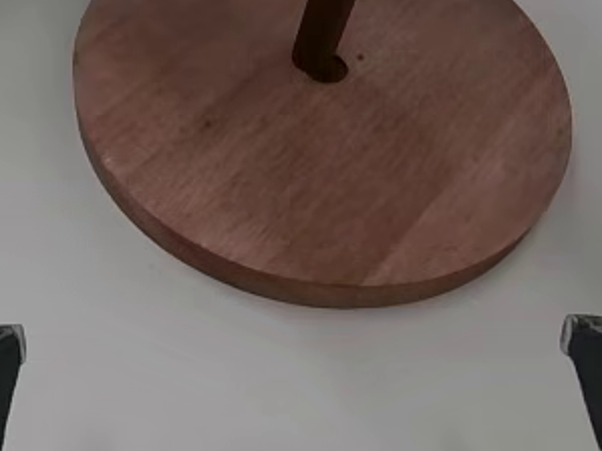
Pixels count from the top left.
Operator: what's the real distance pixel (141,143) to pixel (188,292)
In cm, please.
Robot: It's about 4.1 centimetres.
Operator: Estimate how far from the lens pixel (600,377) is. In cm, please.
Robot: 9.7 centimetres, roughly.
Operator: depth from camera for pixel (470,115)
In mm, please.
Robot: I'd estimate 228 millimetres.
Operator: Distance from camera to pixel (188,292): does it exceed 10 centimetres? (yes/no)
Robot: yes
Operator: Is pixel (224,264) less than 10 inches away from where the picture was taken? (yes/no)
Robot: yes
